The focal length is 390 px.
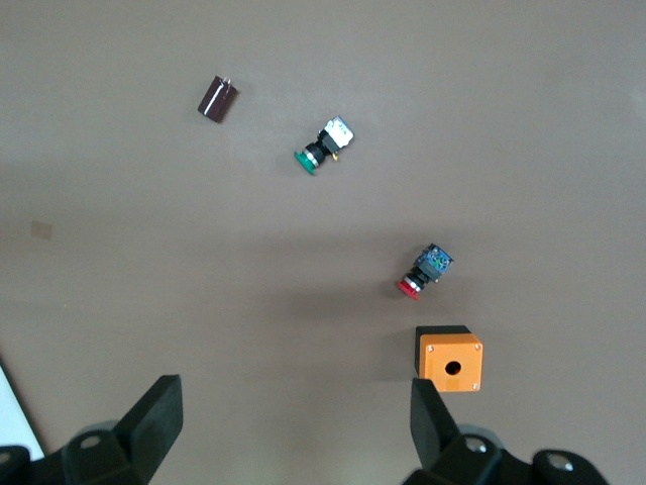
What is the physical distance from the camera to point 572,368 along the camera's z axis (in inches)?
23.42

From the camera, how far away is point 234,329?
0.586m

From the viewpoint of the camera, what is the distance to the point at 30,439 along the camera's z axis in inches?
24.33

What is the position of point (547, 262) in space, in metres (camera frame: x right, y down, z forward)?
(0.322, 0.026, 0.563)

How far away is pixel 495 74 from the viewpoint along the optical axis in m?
0.513

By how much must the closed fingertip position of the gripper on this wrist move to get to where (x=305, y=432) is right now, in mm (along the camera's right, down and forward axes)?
(-21, 241, 456)

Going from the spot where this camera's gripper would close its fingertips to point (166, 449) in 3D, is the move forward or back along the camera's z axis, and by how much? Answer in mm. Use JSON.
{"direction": "back", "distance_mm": 29}

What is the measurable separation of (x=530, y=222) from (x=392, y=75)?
0.282m

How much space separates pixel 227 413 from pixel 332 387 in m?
0.172

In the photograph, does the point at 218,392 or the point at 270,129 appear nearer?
the point at 270,129

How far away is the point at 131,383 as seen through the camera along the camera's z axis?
60.4cm

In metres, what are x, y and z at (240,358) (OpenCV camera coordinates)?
(-0.129, 0.174, 0.595)

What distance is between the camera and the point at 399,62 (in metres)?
0.511

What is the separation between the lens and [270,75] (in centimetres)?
51.5

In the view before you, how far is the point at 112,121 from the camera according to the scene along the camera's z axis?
20.75 inches

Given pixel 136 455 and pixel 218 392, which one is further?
pixel 218 392

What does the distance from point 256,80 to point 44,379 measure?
1.830 ft

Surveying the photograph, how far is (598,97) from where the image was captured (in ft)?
1.700

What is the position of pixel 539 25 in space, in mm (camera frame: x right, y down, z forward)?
(277, -283, 501)

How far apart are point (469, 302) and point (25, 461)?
0.556m

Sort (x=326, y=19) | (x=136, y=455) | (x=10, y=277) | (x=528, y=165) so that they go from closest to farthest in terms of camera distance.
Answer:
(x=136, y=455)
(x=326, y=19)
(x=528, y=165)
(x=10, y=277)

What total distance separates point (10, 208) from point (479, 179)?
26.15 inches

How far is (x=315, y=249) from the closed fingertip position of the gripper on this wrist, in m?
0.401

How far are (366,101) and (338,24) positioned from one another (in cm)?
10.3

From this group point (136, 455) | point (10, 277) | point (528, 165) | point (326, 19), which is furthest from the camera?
point (10, 277)

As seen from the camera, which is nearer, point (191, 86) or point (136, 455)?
point (136, 455)

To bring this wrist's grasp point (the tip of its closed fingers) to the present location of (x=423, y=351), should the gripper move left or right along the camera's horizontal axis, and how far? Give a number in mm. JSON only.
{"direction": "right", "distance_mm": 145}
